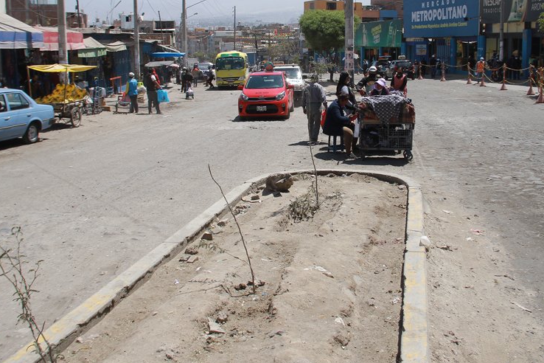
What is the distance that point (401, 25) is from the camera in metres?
60.9

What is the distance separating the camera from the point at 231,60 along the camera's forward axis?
41605mm

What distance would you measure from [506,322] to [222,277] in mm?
2486

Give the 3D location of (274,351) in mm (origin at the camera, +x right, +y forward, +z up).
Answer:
(18, 4333, -1178)

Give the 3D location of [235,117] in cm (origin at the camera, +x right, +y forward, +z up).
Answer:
(-128, 2161, 224)

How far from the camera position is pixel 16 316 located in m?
5.39

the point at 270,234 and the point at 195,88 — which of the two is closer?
the point at 270,234

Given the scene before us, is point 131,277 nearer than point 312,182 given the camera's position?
Yes

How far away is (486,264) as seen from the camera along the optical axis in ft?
21.1

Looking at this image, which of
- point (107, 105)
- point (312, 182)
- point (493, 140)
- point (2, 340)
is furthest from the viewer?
point (107, 105)

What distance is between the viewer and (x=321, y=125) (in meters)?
13.1

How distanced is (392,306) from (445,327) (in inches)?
19.0

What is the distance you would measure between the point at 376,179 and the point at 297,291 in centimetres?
494

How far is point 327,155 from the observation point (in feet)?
41.1

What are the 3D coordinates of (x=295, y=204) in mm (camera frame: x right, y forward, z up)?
(293, 7804, -292)

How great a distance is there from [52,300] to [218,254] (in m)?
1.77

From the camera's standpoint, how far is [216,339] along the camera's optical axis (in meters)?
4.66

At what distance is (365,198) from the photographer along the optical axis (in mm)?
8634

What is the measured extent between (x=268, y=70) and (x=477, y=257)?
21543 mm

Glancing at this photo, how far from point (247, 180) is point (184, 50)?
149 ft

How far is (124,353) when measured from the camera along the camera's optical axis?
14.5 feet

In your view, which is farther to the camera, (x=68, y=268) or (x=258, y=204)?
(x=258, y=204)

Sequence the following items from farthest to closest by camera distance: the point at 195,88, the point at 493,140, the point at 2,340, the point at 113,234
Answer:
the point at 195,88, the point at 493,140, the point at 113,234, the point at 2,340
